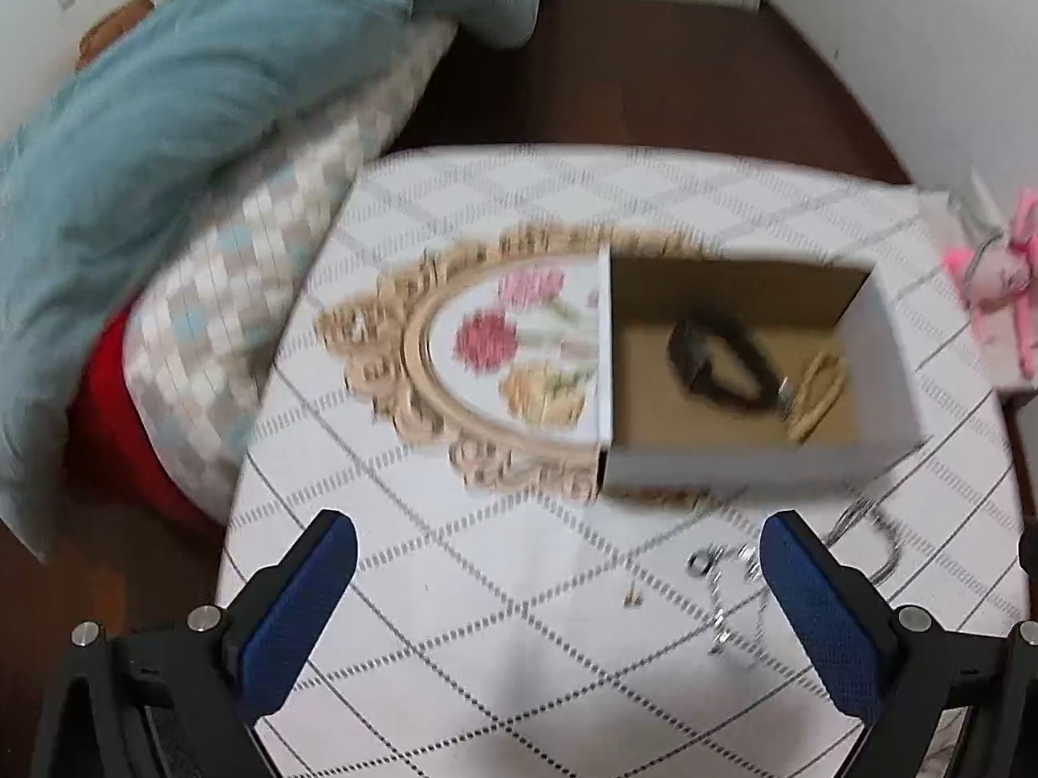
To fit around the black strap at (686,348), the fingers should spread 7.5 centimeters.
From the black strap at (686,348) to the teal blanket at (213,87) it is 44.6 centimeters.
